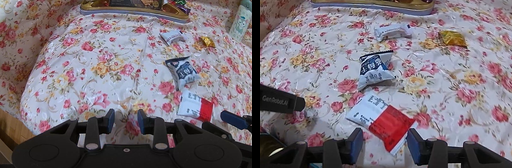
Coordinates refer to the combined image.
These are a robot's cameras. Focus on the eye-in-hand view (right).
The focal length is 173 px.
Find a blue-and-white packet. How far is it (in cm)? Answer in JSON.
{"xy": [374, 71], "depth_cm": 22.1}
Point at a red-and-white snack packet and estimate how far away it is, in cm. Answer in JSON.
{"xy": [381, 121], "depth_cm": 19.8}
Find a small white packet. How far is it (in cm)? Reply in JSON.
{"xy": [393, 30], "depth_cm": 28.6}
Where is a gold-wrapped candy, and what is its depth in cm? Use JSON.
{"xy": [452, 37], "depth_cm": 26.9}
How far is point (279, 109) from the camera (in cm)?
12.7
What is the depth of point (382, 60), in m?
0.23
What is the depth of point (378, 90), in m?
0.23
